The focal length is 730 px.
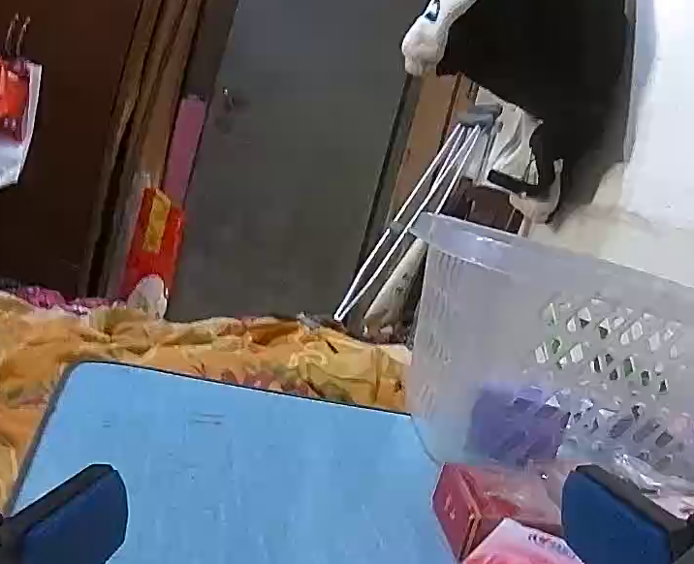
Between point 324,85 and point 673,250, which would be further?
point 324,85

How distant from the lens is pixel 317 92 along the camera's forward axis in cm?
274.5

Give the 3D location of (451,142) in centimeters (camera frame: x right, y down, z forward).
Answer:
(30.6, -40.9, 208.5)

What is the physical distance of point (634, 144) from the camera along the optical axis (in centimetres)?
141.4

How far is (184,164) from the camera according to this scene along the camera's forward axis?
267.5 cm

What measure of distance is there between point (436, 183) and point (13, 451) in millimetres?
1511

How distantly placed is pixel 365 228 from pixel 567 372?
8.408 ft

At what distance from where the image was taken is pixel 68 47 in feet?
7.085

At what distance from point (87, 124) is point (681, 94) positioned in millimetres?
1792

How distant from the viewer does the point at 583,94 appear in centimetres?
144.4

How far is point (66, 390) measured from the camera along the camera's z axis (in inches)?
14.41

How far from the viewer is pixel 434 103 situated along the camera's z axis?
2.766 m

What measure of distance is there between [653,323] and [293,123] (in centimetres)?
249.7

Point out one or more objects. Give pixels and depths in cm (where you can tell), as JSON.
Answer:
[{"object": "yellow bedspread", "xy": [53, 368]}, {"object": "red box", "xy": [465, 509], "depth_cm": 30.0}, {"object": "clear plastic basket", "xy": [615, 359]}]

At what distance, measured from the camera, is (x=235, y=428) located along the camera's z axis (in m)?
0.374

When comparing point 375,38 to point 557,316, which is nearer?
point 557,316

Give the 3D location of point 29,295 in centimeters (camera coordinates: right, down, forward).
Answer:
(-60.5, 2.2, 128.5)

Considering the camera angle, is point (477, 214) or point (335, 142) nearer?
point (477, 214)
